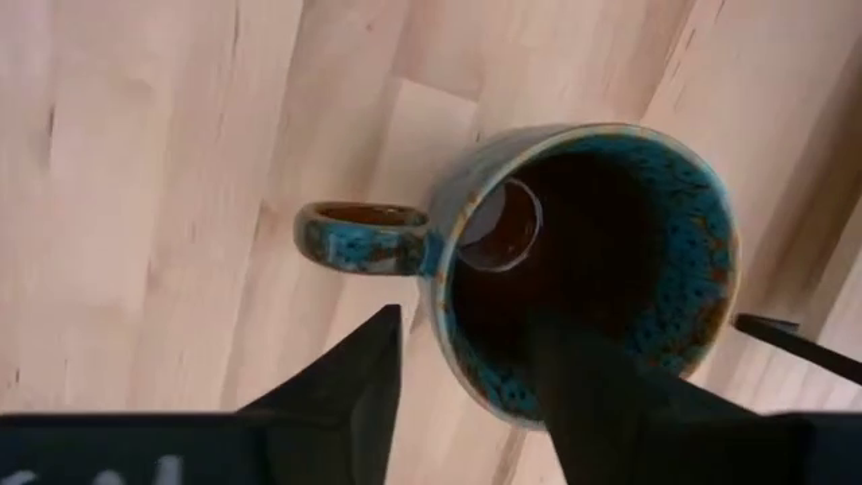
From the end effector fingertips to the dark speckled mug at x=360, y=237 it is 3.6 centimetres.
